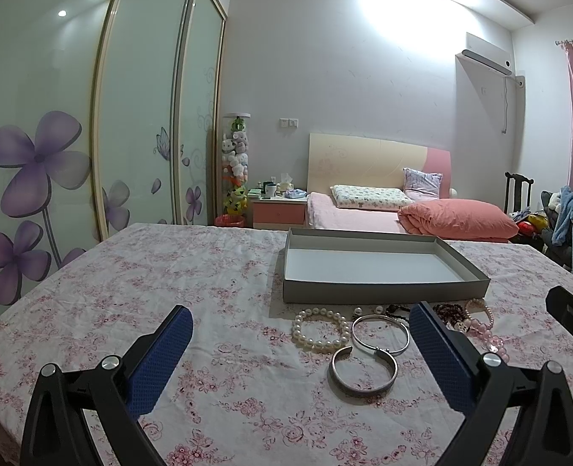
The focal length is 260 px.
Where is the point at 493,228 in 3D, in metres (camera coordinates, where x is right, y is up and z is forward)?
(1.205, 0.023, 1.176)

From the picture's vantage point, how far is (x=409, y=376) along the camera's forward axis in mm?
208

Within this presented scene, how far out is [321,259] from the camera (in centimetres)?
46.2

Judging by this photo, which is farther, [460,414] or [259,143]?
[259,143]

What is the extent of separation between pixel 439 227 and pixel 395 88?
5.397 ft

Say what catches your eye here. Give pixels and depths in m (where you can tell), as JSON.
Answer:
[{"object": "nightstand", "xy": [278, 210], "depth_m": 2.165}, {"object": "shallow grey box", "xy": [382, 290], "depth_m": 0.319}, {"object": "thin silver bangle", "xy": [379, 333]}, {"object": "wide silver cuff", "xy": [363, 371], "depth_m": 0.220}, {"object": "bed", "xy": [386, 217], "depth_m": 1.794}, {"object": "white pearl bracelet", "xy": [322, 331]}]

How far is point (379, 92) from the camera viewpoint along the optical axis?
212.2cm

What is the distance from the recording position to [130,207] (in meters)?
1.121

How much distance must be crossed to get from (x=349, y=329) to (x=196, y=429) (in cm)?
19.4

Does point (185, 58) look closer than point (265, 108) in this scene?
Yes

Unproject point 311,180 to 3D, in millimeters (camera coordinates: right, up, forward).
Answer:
(229, 481, 2340)

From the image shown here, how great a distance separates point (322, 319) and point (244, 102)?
2.344m

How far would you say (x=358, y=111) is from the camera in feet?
7.204

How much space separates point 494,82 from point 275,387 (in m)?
3.547

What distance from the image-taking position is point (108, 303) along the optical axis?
289 mm

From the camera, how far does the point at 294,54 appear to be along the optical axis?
6.682ft

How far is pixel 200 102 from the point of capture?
1797mm

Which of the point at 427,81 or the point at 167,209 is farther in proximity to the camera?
the point at 427,81
